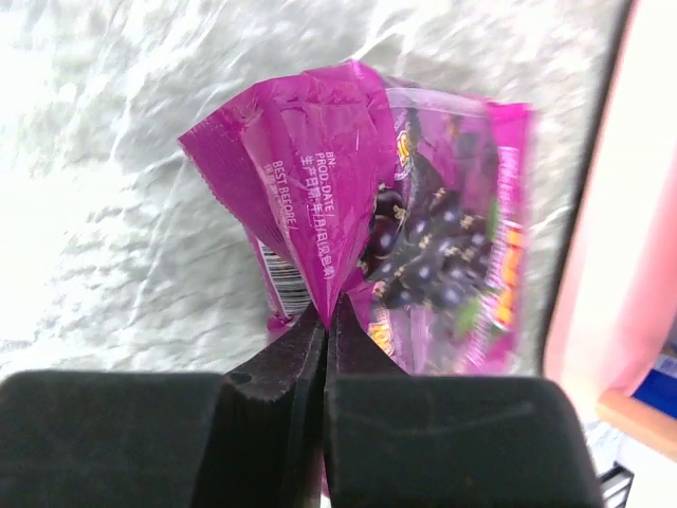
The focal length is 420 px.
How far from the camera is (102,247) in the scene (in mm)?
166

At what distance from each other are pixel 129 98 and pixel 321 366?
133 millimetres

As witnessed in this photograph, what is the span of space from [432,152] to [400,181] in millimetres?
23

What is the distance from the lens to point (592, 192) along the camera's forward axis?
0.969 feet

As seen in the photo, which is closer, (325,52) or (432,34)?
(325,52)

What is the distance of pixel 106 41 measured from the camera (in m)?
0.149

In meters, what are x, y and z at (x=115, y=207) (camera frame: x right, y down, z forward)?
(-0.092, -0.017, 0.164)

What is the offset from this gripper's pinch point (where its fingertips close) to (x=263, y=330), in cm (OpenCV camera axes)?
(-3.7, 2.2, 6.3)

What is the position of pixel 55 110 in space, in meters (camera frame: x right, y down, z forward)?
(-0.104, -0.050, 0.147)

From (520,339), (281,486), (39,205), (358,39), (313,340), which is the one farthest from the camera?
(520,339)

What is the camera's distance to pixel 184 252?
0.182 metres

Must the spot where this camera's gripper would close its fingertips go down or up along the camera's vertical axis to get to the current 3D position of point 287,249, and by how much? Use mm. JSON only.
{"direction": "up", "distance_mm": 19}

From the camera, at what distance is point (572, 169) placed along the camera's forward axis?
12.01 inches

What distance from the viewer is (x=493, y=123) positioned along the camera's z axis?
202 millimetres

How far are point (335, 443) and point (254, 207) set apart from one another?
0.309 ft

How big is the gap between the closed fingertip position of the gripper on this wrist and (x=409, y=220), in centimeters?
5.1

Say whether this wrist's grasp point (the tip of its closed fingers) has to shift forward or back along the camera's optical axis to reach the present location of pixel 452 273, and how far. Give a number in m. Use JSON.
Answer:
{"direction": "forward", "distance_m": 0.044}

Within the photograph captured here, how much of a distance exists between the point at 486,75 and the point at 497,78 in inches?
0.41

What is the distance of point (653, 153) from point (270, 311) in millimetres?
294

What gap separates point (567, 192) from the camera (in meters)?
0.309

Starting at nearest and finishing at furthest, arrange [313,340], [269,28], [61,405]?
[61,405] < [313,340] < [269,28]

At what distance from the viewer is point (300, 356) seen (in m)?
0.088

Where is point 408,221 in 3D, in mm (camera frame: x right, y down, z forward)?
(26, -13, 174)

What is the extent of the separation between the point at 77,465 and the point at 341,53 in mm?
197

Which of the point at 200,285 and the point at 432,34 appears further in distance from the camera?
the point at 432,34

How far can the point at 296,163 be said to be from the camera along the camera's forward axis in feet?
0.364

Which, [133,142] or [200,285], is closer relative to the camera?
[133,142]
